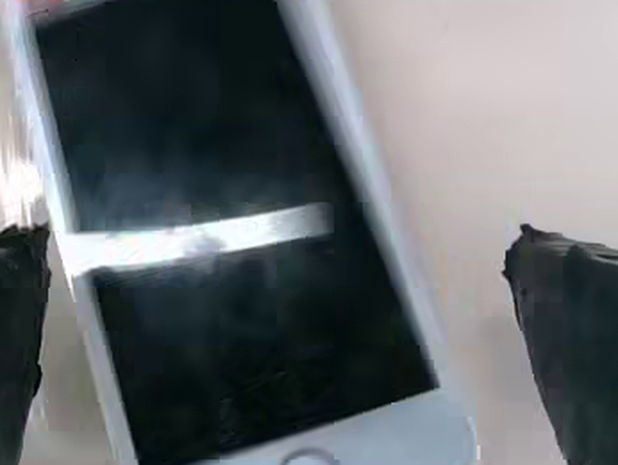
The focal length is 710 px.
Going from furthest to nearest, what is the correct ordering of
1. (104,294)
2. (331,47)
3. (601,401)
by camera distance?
(331,47)
(104,294)
(601,401)

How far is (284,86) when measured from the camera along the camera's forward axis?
0.119 m

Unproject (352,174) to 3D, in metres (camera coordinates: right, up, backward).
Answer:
(0.007, 0.010, -0.118)

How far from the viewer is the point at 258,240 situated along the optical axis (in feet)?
0.365

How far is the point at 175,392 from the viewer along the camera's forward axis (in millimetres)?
106

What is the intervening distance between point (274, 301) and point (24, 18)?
68 mm

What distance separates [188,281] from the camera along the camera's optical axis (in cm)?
10.7

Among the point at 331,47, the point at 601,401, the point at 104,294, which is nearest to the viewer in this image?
the point at 601,401

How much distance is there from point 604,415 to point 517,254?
0.026 meters

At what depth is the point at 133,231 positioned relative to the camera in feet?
0.353

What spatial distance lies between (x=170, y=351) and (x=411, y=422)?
0.039m

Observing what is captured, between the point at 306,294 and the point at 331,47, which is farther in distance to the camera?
the point at 331,47

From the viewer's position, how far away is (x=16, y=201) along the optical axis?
0.124 metres

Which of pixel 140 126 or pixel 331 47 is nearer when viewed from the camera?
pixel 140 126

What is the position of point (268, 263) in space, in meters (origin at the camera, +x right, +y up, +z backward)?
(-0.006, -0.005, -0.111)

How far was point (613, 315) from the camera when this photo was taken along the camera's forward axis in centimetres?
8.2

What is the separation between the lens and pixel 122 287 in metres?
0.105

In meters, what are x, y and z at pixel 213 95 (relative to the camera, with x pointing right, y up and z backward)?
(-0.016, 0.023, -0.115)

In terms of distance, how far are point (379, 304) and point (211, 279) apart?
27mm

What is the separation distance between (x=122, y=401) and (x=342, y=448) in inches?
1.34

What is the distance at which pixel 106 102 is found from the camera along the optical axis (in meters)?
0.111

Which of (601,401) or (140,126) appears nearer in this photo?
(601,401)

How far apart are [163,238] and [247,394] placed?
0.027m
